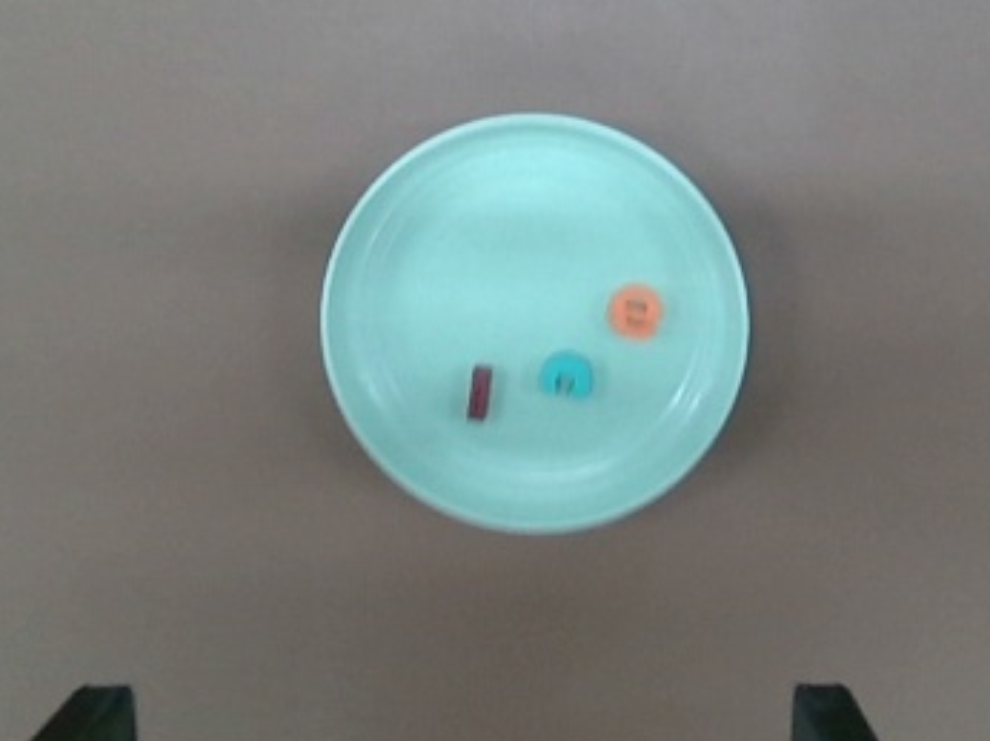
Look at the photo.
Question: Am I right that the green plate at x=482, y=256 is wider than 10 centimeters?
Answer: Yes

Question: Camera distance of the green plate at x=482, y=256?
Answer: 527 millimeters

